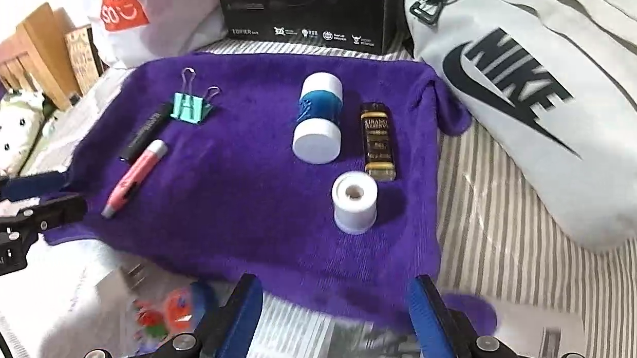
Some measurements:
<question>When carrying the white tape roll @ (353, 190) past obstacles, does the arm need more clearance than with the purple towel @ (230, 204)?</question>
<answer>no</answer>
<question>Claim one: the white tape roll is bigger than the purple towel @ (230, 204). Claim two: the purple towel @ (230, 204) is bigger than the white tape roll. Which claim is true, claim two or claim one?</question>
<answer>claim two</answer>
